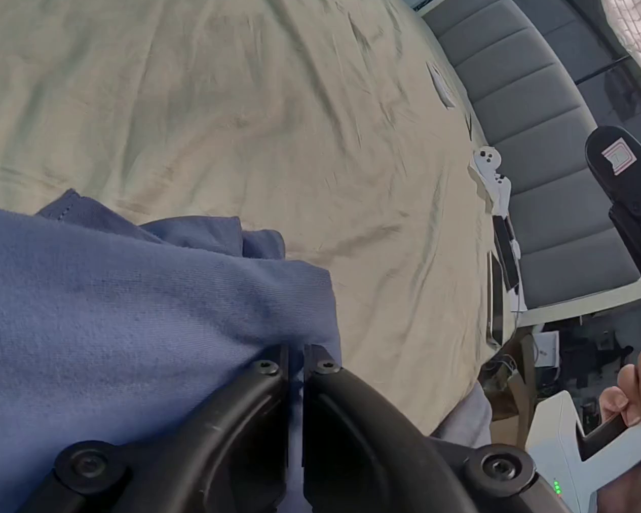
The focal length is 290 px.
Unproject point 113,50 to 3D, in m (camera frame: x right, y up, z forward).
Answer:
(-0.119, 0.116, 0.107)

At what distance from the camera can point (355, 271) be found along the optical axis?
20.9 centimetres

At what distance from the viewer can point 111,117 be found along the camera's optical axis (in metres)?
0.107

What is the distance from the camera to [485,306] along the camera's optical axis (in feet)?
1.337

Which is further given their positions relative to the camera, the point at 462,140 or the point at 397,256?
the point at 462,140

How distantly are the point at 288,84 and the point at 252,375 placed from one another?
0.212 m

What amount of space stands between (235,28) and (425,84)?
44.7 cm

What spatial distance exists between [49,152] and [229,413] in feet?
0.429

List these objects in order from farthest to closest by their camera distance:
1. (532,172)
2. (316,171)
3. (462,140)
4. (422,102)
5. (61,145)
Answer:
1. (532,172)
2. (462,140)
3. (422,102)
4. (316,171)
5. (61,145)

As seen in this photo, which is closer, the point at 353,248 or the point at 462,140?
the point at 353,248

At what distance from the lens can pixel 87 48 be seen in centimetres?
9.5

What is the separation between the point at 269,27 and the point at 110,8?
0.146 m

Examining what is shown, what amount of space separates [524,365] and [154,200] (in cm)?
217.3

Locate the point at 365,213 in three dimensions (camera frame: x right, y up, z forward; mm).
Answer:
(37, 35, 233)

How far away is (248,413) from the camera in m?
0.072

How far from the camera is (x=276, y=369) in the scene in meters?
0.092

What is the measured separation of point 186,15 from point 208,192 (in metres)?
0.147

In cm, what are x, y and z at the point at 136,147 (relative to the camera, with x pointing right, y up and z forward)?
(-9.1, 5.2, 11.6)

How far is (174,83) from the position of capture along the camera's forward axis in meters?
0.134

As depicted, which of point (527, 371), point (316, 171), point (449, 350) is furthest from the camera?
point (527, 371)

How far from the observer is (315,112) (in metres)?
0.219

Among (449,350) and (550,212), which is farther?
(550,212)

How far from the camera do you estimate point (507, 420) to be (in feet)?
3.288
